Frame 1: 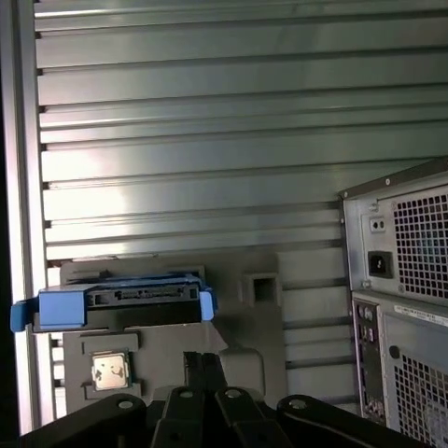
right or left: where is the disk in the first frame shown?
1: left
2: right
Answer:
1
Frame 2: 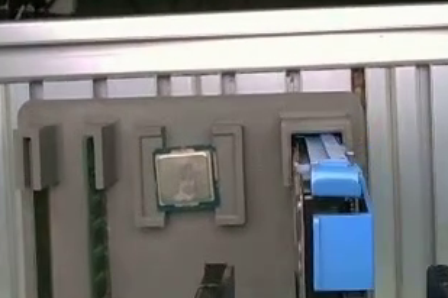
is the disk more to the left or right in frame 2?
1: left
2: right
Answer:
2
